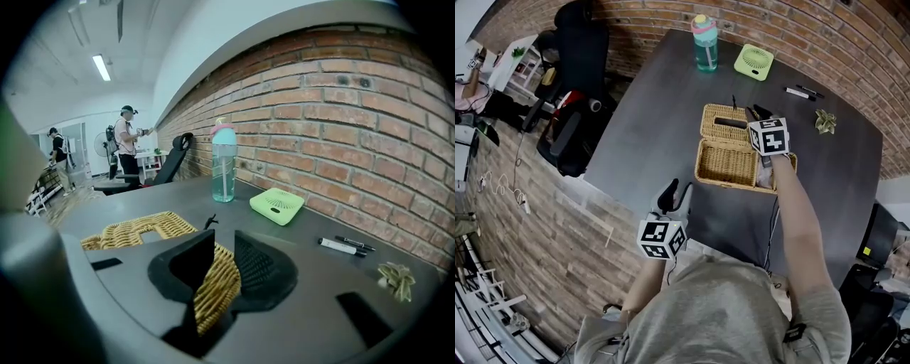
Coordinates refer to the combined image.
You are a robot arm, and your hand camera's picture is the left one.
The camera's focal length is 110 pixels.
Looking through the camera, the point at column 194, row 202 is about 14.2 in away.
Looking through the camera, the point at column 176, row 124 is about 52.2 in away.
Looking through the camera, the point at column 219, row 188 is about 14.5 in away.
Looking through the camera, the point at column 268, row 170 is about 17.6 in away.
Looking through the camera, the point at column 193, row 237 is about 3.5 in away.
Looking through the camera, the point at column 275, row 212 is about 10.8 in away.
